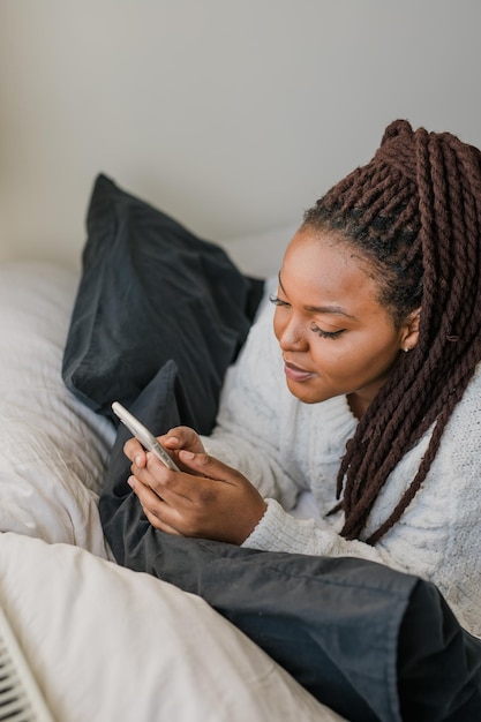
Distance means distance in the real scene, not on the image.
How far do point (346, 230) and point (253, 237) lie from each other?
90cm

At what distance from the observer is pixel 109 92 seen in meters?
1.70

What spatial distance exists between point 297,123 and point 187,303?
61 cm

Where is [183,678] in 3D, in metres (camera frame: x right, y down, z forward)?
(-0.05, 0.29, 0.75)

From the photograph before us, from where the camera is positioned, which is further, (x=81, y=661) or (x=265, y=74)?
(x=265, y=74)

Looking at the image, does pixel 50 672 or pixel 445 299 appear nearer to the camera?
pixel 50 672

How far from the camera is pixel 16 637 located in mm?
792

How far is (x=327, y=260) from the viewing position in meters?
1.00

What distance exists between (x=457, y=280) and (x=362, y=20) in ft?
3.22

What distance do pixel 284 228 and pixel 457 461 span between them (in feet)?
3.14

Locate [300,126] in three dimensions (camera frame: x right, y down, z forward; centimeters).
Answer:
(13, -53, 183)

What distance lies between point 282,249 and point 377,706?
1.22 m

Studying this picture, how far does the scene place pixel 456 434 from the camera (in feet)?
3.46

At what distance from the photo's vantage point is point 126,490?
109cm

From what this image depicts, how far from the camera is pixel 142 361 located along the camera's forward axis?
1284 millimetres

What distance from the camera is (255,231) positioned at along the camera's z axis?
1950mm

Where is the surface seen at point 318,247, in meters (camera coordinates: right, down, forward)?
(0.10, -0.14, 1.01)

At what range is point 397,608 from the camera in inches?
29.0

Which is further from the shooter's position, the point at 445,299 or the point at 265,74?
the point at 265,74

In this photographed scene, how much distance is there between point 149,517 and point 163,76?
1.07m

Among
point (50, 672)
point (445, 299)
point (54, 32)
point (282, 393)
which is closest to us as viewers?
point (50, 672)

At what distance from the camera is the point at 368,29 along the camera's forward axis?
1.77m

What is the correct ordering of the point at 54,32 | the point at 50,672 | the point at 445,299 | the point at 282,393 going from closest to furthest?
the point at 50,672 < the point at 445,299 < the point at 282,393 < the point at 54,32
